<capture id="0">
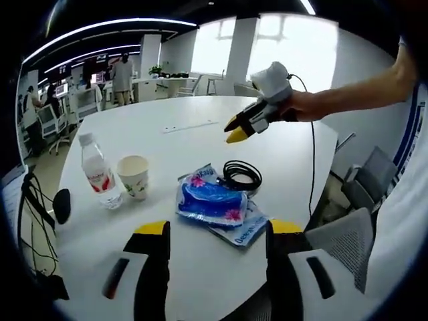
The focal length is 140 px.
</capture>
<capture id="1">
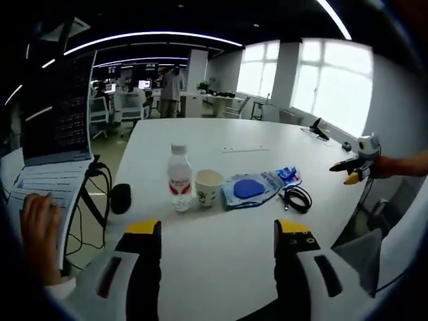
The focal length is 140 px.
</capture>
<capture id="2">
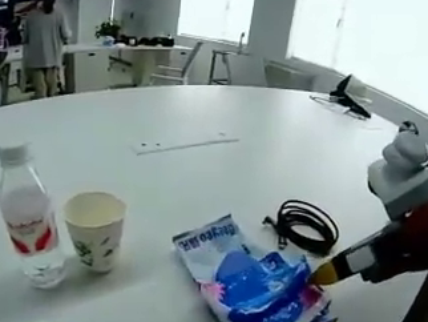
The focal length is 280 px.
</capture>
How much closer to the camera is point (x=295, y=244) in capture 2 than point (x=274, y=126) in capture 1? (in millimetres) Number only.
907
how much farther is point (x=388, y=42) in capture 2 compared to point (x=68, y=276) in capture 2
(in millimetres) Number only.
1836
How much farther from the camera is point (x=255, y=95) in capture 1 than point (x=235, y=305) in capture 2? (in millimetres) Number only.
3659
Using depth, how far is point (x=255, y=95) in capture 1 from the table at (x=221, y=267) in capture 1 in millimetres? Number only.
4455
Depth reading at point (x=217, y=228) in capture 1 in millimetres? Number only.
308
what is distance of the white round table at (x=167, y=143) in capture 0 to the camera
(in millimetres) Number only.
477
